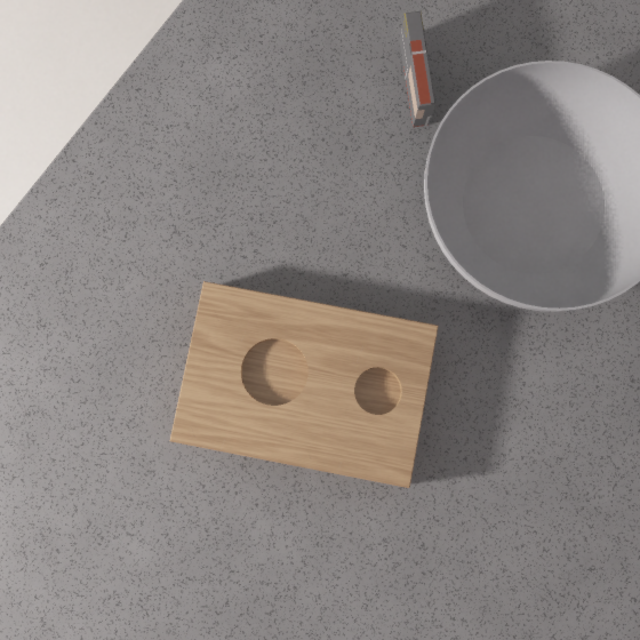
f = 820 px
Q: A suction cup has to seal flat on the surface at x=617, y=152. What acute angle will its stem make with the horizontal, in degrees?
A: 46 deg.
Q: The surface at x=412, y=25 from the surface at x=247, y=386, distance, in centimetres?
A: 25.0cm.
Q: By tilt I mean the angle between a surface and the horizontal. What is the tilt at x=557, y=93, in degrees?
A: 58 deg.
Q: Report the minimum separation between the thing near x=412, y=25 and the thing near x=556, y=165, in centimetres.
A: 1.2cm.
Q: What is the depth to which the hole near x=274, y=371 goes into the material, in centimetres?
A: 0.7cm.
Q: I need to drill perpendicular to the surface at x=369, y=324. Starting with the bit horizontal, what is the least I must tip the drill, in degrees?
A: 90 deg.
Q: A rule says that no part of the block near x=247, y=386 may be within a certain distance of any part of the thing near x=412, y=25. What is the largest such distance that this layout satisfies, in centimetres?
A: 13.2cm.
